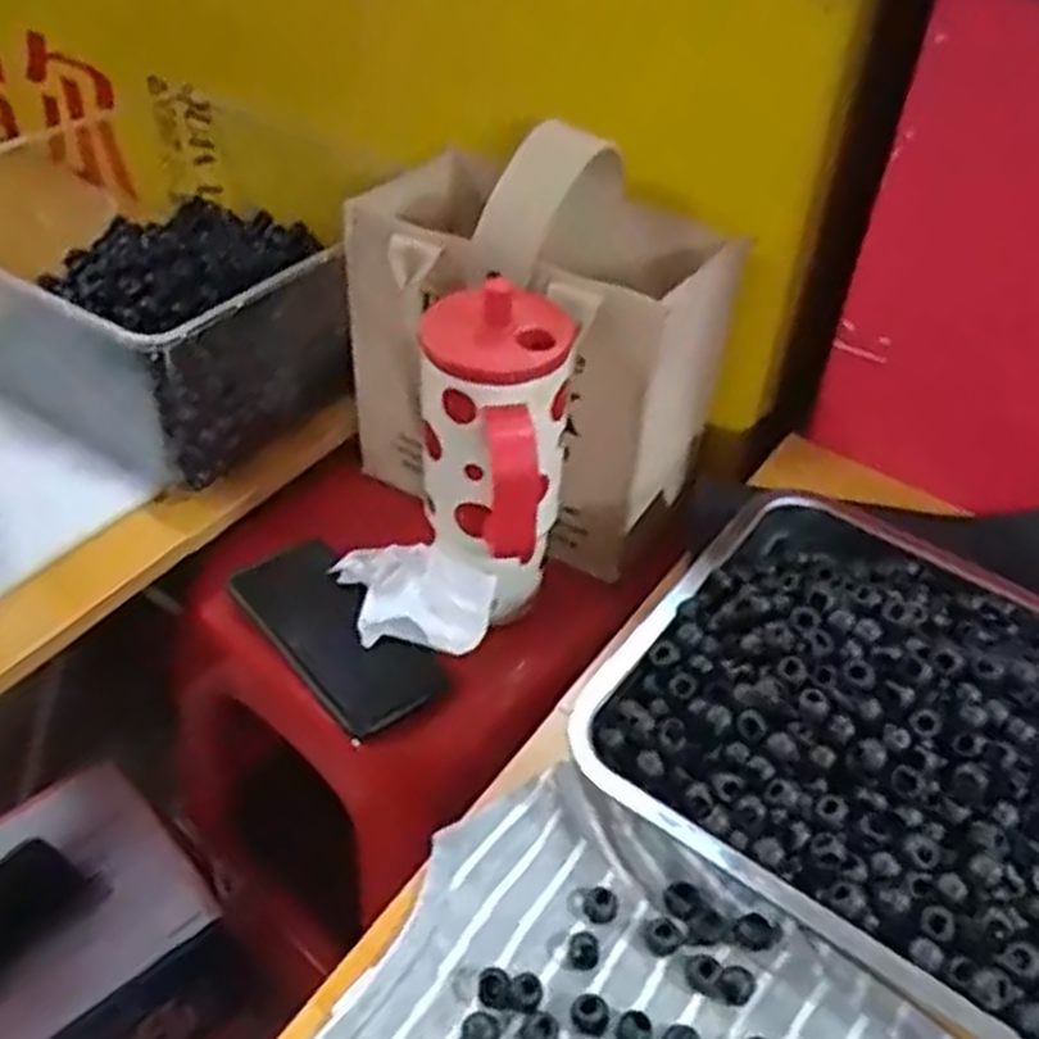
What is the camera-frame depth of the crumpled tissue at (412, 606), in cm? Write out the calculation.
Edges: (329, 570), (496, 584)
Actual span across the view ≈ 11.1 cm
Span in pixels = √((496 − 329)² + (584 − 570)²) = 168 px
Focal length ≈ 1020 px
Depth = focal length × actual span ÷ span in pixels = 1020 × 11.1 ÷ 168 = 67.4 cm
